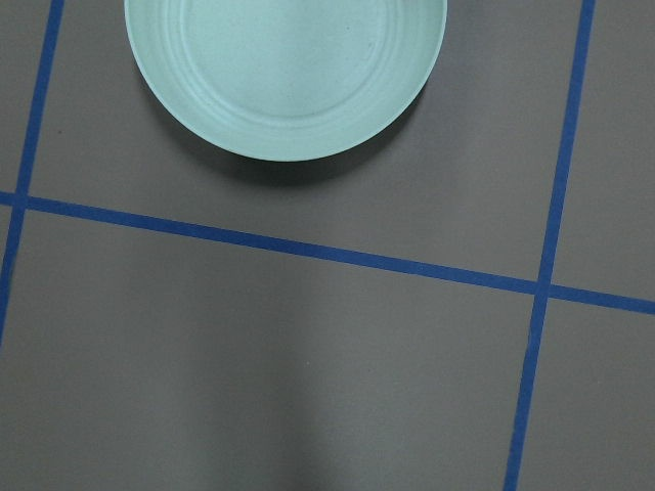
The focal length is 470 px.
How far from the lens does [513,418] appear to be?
36.2 cm

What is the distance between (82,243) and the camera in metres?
0.36

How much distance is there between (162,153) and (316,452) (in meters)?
0.26

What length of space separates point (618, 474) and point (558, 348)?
0.11 metres

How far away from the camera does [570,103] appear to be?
1.198 ft

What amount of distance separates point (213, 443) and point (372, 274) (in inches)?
7.00

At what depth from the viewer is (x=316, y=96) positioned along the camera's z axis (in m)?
0.36

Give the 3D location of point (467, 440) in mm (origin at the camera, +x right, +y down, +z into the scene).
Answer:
(107, 151, 362)

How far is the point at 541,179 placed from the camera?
1.194 ft

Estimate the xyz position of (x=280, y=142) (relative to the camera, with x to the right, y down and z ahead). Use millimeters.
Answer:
(-34, -74, 346)

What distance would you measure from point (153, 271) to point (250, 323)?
8.5 cm

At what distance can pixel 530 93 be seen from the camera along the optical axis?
36.5 cm

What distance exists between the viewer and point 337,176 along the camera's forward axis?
364mm

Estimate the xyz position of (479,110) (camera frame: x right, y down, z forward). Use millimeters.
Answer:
(117, -103, 365)

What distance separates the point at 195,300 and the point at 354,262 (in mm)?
125

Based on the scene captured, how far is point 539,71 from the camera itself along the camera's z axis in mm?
365

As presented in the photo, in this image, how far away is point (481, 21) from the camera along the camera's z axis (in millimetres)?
366

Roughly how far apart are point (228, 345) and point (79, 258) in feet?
0.44
